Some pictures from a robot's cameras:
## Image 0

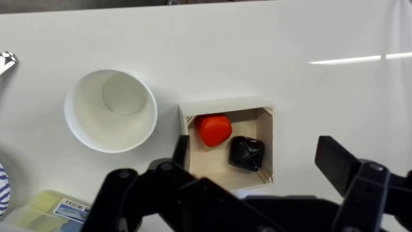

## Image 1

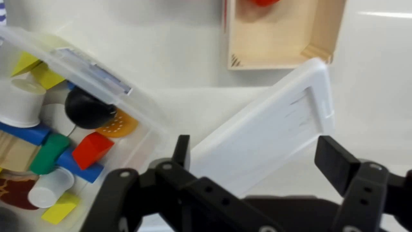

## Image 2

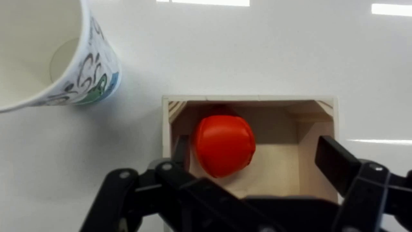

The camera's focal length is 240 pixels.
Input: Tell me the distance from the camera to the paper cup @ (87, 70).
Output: 134 millimetres
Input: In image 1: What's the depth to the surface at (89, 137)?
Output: 329 millimetres
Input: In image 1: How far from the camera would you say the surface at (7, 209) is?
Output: 395 millimetres
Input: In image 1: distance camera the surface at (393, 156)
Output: 448 millimetres
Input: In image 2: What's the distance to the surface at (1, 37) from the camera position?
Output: 159 millimetres
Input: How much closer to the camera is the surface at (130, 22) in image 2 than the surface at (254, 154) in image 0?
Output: 128 millimetres
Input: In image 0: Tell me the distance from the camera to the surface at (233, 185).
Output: 370 millimetres
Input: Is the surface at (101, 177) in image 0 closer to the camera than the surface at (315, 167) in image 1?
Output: yes
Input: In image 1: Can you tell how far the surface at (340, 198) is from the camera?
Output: 482 millimetres
